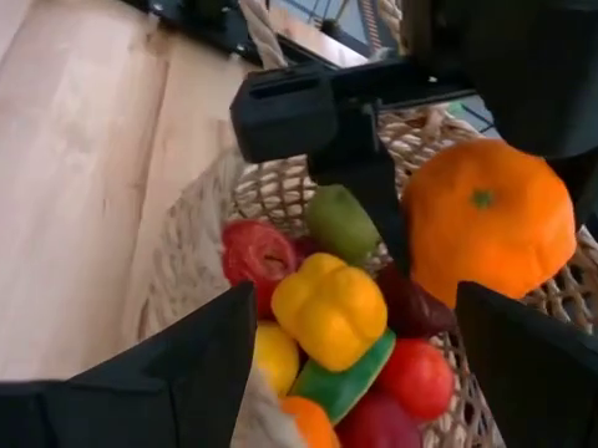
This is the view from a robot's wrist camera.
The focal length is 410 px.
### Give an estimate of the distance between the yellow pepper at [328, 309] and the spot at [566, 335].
Roughly 19.9 cm.

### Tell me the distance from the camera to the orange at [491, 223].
Estimated at 15.5 cm.

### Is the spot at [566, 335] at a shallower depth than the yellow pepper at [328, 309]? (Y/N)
Y

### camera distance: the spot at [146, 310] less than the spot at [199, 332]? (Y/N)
N

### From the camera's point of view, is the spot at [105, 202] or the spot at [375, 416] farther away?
The spot at [105, 202] is the more distant one.

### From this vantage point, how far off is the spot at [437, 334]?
38.7 cm from the camera.

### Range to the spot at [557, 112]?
Depth: 9.0 cm.

